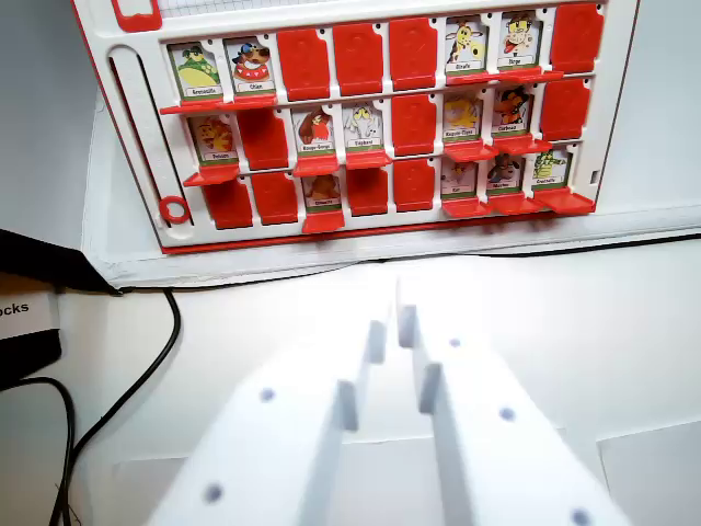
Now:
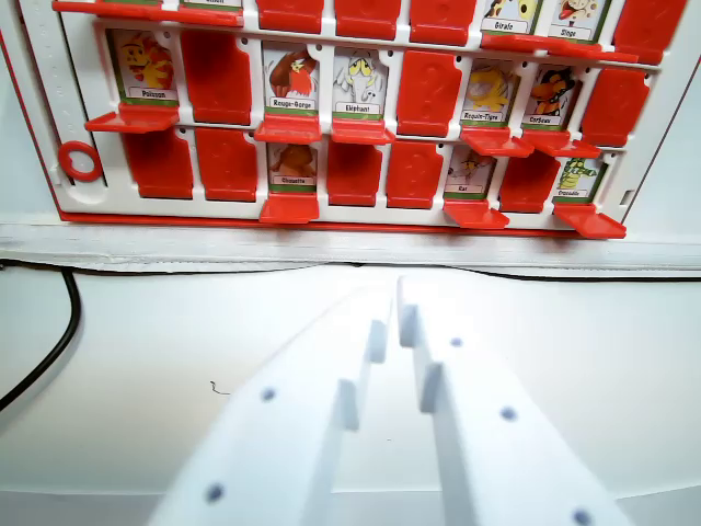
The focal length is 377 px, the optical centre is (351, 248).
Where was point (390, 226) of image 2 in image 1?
[402, 226]
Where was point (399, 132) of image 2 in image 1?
[396, 154]
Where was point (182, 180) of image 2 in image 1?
[244, 213]
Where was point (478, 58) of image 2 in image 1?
[447, 92]
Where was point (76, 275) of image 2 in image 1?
[174, 293]
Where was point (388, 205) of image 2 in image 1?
[397, 210]
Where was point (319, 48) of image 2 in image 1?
[330, 107]
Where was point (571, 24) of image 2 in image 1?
[515, 55]
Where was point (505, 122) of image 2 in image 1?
[478, 134]
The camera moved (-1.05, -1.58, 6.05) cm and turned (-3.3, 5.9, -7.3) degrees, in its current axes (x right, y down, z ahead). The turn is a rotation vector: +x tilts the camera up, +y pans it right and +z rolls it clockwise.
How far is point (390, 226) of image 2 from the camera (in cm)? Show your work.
Match in image 1: (402, 226)
Lens distortion: small
With the camera's turn undone = (402, 226) rotated by (3.3, -5.9, 7.3) degrees = (367, 209)
Parallax in x = 367 − 390 = -23 px
Pixels from centre = 367 − 351 = 16 px
Depth = (focal length × move right − pixels from centre × move ahead) / parallax = (377 × (-1.05) − 16 × 6.05) / (-23) = (-395.85 − 96.8) / (-23) = -492.65 / (-23) = 21.4 cm
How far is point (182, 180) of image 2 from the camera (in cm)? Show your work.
Match in image 1: (244, 213)
Lens distortion: small
With the camera's turn undone = (244, 213) rotated by (3.3, -5.9, 7.3) degrees = (207, 173)
Parallax in x = 207 − 182 = 25 px
Pixels from centre = 207 − 351 = -144 px
Depth = (focal length × move right − pixels from centre × move ahead) / parallax = (377 × (-1.05) − (-144) × 6.05) / 25 = (-395.85 − (-871.2)) / 25 = 475.35 / 25 = 19.0 cm
